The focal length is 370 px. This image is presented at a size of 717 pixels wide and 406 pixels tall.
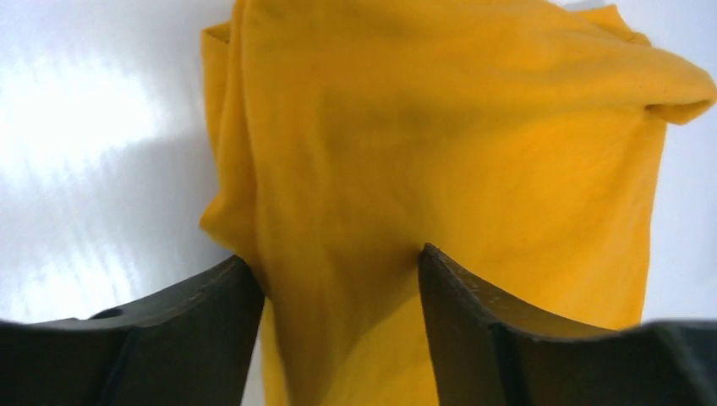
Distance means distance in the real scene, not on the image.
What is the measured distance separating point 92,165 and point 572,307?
23.3 cm

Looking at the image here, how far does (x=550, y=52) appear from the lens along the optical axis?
156 mm

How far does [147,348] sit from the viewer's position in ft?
0.209

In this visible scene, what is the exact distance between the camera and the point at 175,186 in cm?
13.1

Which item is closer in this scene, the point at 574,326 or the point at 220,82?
the point at 574,326

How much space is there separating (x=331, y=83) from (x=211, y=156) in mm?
51

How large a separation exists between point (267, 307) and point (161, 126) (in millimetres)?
74

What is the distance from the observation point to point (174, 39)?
119 millimetres

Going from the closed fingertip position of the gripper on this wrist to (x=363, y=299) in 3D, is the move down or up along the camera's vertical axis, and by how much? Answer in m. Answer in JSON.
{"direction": "down", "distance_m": 0.020}

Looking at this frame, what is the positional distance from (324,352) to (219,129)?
91 millimetres

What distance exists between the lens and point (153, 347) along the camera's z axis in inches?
2.59

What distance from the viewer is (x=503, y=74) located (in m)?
0.150

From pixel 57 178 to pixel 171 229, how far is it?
3.8 centimetres

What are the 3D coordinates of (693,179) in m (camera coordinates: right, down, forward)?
(0.242, -0.018, 0.259)

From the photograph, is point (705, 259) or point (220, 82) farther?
point (705, 259)

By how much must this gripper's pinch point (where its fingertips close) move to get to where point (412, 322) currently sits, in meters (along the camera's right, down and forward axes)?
(0.030, 0.035, 0.013)

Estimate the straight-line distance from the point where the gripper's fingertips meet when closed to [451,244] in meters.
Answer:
0.051

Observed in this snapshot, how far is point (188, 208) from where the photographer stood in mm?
135

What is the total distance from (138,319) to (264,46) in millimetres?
89

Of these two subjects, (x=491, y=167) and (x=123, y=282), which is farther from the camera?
(x=491, y=167)

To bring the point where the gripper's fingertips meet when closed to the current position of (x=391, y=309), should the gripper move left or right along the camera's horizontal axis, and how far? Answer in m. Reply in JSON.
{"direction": "right", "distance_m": 0.021}

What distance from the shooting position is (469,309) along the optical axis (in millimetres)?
82

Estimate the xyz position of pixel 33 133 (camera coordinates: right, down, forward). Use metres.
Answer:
(-0.100, -0.022, 0.111)

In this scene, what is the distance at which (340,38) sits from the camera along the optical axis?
0.128 m

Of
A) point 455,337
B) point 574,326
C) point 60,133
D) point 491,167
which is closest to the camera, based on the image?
point 574,326

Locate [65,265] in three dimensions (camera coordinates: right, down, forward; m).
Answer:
(-0.100, 0.021, 0.124)

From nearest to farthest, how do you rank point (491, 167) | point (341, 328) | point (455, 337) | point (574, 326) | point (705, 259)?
point (574, 326) < point (455, 337) < point (341, 328) < point (491, 167) < point (705, 259)
